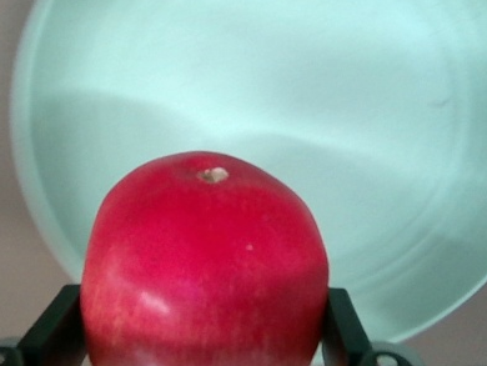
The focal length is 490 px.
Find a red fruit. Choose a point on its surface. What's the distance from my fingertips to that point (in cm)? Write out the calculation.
Where the fingertips would meet: at (208, 305), depth ≈ 16.4 cm
Red fruit: at (205, 285), depth ≈ 11.4 cm
Ahead = object depth - fingertip depth = 11.4 - 16.4 = -5.0 cm
Right of the fingertips ≈ 0.3 cm
Down from the fingertips ≈ -2.3 cm
Straight-line distance = √(ahead² + right² + down²) = √((-5.0)² + 0.3² + (-2.3)²) = 5.5 cm
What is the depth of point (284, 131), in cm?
22.4
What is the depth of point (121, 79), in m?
0.216
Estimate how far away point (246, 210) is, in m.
0.127
